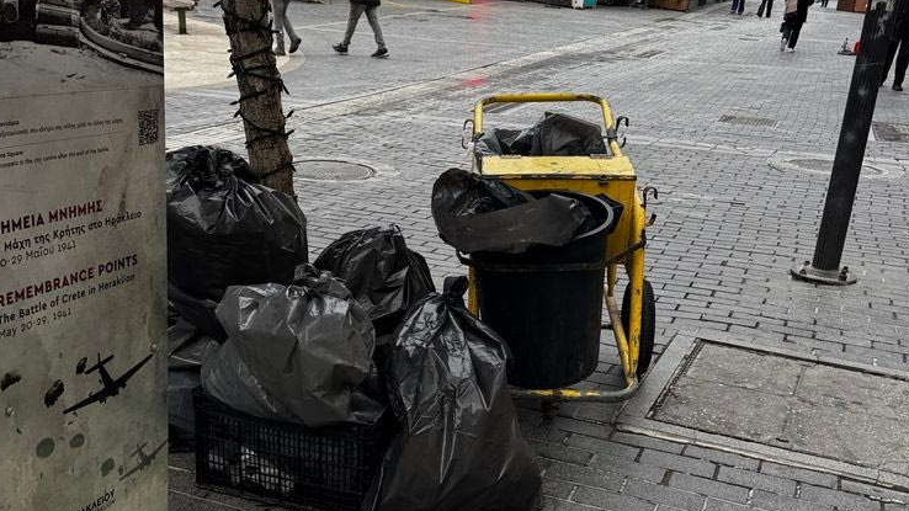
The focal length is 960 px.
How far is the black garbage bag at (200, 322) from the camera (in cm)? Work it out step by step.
Opposite edges: (173, 285), (173, 370)
Physical size ~ 32.3 cm
Apparent size = 370 - 285 = 85 px
Distance from the camera = focal length * physical size / apparent size = 960 * 32.3 / 85 = 364.8 cm
